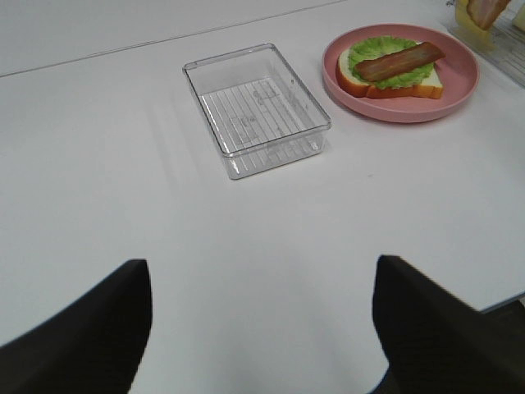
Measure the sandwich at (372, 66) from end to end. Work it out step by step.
Real span ~ 13.0 cm
Opposite edges: (336, 66), (434, 67)
Span in pixels = sqrt((434 - 336)**2 + (67 - 66)**2) = 98 px
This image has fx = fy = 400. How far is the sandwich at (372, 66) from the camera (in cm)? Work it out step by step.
Depth = focal length * real span / span in pixels = 400 * 13.0 / 98 = 53.1 cm
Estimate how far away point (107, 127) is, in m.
0.55
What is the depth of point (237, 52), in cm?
56.3
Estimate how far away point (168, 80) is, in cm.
61.3
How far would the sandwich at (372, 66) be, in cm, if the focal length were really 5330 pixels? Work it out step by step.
Depth = focal length * real span / span in pixels = 5330 * 13.0 / 98 = 707.0 cm
